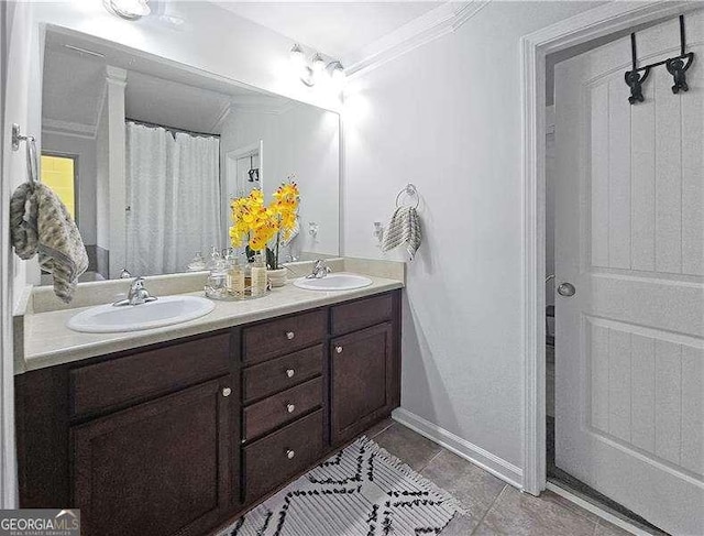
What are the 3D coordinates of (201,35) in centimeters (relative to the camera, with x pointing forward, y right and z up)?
(182, -76, 118)

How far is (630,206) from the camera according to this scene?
1.45m

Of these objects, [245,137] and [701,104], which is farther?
[245,137]

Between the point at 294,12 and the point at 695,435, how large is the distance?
2.61m

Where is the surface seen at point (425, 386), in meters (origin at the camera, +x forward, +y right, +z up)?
(2.09, 0.43, -0.69)

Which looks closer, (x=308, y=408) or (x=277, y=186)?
(x=308, y=408)

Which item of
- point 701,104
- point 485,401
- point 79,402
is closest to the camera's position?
point 79,402

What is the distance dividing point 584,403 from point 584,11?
1631 mm

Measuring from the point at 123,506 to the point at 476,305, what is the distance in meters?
1.62

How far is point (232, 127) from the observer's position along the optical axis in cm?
201

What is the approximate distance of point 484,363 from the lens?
1796 mm

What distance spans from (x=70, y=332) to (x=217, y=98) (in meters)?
1.39

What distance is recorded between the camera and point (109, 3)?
5.01 feet

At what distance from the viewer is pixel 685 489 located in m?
1.32

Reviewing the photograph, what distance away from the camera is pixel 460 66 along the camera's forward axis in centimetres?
181

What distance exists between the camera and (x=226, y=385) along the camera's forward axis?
135 centimetres

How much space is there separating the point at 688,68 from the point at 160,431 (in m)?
2.22

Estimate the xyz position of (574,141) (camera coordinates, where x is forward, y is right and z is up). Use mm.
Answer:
(1615, 1006, 571)

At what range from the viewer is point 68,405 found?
1014mm

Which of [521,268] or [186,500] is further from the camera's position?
[521,268]

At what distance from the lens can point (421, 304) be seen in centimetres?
208

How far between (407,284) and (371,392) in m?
0.66

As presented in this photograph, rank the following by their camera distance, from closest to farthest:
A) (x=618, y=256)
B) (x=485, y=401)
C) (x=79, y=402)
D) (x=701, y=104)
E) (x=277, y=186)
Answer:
(x=79, y=402), (x=701, y=104), (x=618, y=256), (x=485, y=401), (x=277, y=186)
